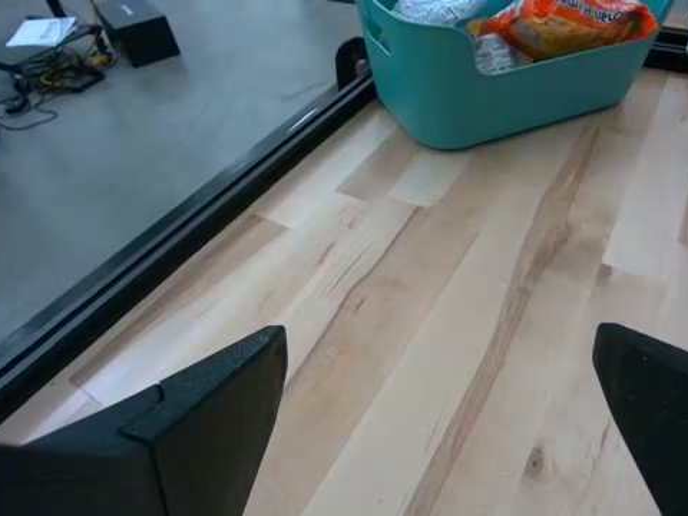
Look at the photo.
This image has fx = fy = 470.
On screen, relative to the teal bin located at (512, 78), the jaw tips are lower.
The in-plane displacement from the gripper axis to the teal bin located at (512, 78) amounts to 8.0 centimeters right and 6.8 centimeters up.
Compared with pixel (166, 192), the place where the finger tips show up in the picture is lower.
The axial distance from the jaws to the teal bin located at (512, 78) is 30.7 centimeters.
